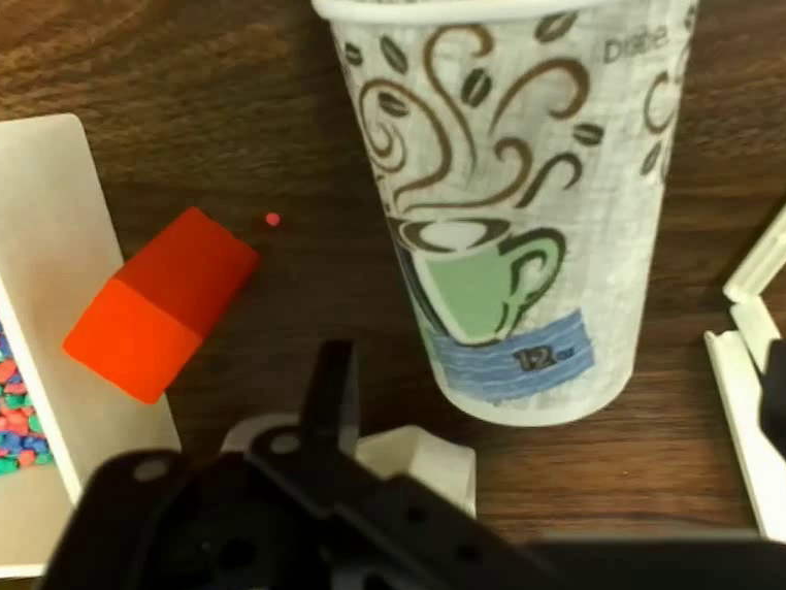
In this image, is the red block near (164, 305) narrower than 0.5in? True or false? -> False.
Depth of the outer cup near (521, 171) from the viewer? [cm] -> Maybe 15.7cm.
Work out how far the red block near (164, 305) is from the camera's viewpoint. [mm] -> That's 198mm.
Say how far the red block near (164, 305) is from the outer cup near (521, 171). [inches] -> ~4.0in
